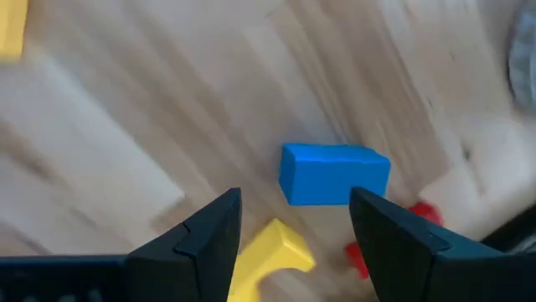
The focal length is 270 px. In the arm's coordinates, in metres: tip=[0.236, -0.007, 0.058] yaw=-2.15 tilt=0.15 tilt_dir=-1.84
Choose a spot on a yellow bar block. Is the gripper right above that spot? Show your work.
Yellow bar block: at (276, 252)
Going straight down, the gripper lands at: (272, 143)
Error right in the image ~ -0.001 m
Error up in the image ~ -0.064 m
Image right, in the arm's axes = (cos(yaw), sin(yaw)) = (cos(-2.15), sin(-2.15)) = (-0.547, -0.837)
Image up, in the arm's axes = (-sin(yaw), cos(yaw)) = (0.837, -0.547)
Move = error right * image right + error up * image up = -0.001 * (-0.547, -0.837) + (-0.064) * (0.837, -0.547) = (-0.053, 0.036) m
Goal = tip + move = (0.236, -0.007) + (-0.053, 0.036) = (0.183, 0.029) m
Length of the move = sqrt((-0.053)**2 + 0.036**2) = 0.064 m
Lined up (within 0.02 m)? 0.064 >= 0.02, so no
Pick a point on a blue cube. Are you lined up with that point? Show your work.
Blue cube: at (322, 169)
Going straight down, the gripper lands at: (272, 143)
Error right in the image ~ 0.024 m
Error up in the image ~ -0.006 m
Image right, in the arm's axes = (cos(yaw), sin(yaw)) = (cos(-2.15), sin(-2.15)) = (-0.547, -0.837)
Image up, in the arm's axes = (-sin(yaw), cos(yaw)) = (0.837, -0.547)
Move = error right * image right + error up * image up = 0.024 * (-0.547, -0.837) + (-0.006) * (0.837, -0.547) = (-0.018, -0.017) m
Goal = tip + move = (0.236, -0.007) + (-0.018, -0.017) = (0.218, -0.024) m
Length of the move = sqrt((-0.018)**2 + (-0.017)**2) = 0.025 m
Lined up (within 0.02 m)? 0.025 >= 0.02, so no
